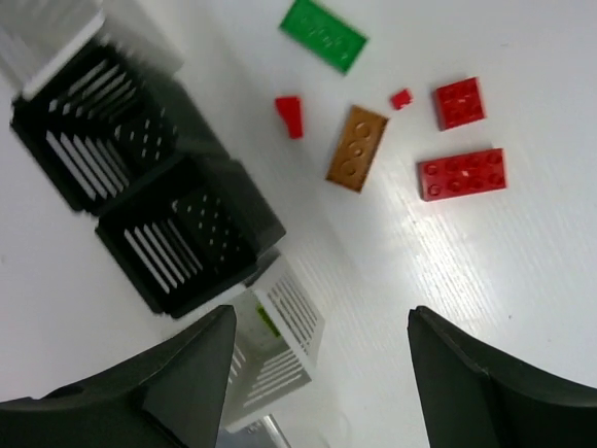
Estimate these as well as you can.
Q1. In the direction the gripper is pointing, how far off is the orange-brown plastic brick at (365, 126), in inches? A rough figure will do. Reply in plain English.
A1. For the fingertips to be even with the orange-brown plastic brick at (365, 126), the arm must advance 8 inches.

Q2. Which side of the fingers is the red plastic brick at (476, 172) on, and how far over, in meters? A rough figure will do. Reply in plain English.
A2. To be in line with the red plastic brick at (476, 172), the fingertips should slide 0.12 meters right.

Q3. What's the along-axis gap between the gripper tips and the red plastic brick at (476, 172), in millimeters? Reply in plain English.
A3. The forward offset of the red plastic brick at (476, 172) from the gripper's fingertips along the approach axis is 170 millimeters.

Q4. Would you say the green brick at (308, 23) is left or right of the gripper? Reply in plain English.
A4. Compared with the jaws, the green brick at (308, 23) is off to the left.

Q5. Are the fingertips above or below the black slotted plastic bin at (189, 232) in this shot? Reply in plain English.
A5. The fingertips appear below the black slotted plastic bin at (189, 232) in the shot.

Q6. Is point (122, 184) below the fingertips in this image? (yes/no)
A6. No.

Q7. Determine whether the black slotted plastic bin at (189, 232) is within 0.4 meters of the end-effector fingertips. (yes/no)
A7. yes

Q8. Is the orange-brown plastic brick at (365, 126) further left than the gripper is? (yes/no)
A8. no

